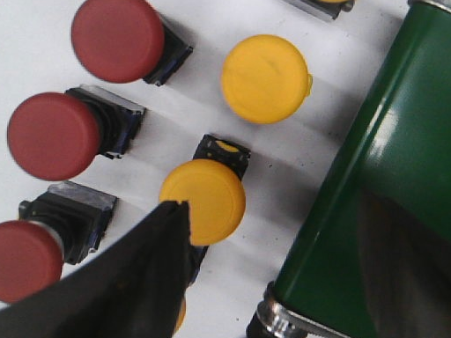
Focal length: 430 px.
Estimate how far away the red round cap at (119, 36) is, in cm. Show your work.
Real size ≈ 3.8 cm
Edges: (71, 36), (163, 36)
Apparent size = 163 − 71 = 92 px
Distance from the camera = focal length × real size ÷ apparent size = 430 × 3.8 ÷ 92 = 17.8 cm
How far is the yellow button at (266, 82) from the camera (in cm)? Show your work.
Real size ≈ 3.8 cm
Edges: (266, 34), (266, 122)
Apparent size = 122 − 34 = 88 px
Distance from the camera = focal length × real size ÷ apparent size = 430 × 3.8 ÷ 88 = 18.6 cm
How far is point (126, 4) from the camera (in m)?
0.181
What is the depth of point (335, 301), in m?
0.203
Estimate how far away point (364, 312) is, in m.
0.204
